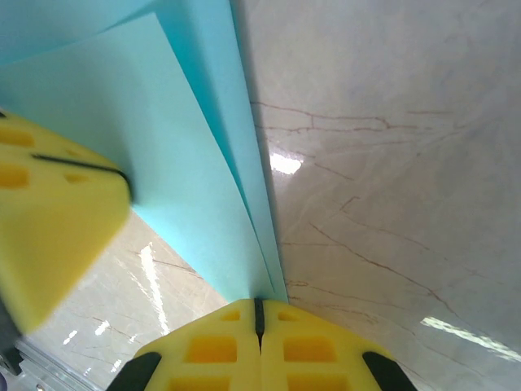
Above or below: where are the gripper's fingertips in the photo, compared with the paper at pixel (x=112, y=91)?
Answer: below
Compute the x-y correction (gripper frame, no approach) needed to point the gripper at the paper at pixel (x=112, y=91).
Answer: left: 36 millimeters and up: 61 millimeters
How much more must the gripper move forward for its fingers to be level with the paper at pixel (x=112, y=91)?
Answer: 11 millimeters
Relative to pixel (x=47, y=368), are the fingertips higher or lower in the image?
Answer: higher
